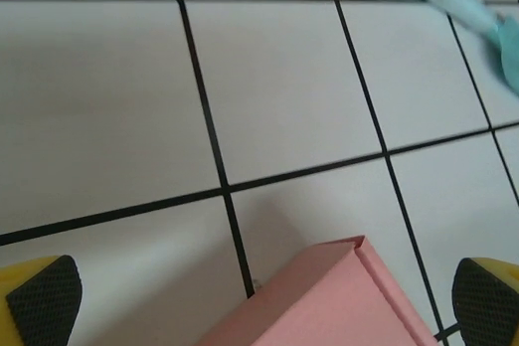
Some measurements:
Input: What planar nudge makes the fingers point straight at the teal toy rake at (481, 22), in centimetres? Roughly is fine.
Output: 16 centimetres right, 2 centimetres up.
Input: how far do I still have to push forward to be even with the box at (341, 319)
Measure in centimetres. Roughly is fine.
Output: 3 centimetres.
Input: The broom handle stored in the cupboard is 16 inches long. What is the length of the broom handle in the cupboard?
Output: The broom handle in the cupboard is 16 inches long.
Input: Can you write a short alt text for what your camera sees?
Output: A pink box-like object and a blurry teal item rest on a pale tiled surface with dark grout lines.
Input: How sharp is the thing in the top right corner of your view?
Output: Blurry and out of focus.
Input: Range to the teal toy rake at (481, 22), in centimetres? Roughly is fine.
Output: 28 centimetres.
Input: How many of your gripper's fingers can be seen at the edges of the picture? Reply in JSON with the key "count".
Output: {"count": 2}
Input: In the wrist-mounted camera's frame, is an up or a down shift needed to point at the box at (341, 319)?
Output: Down.
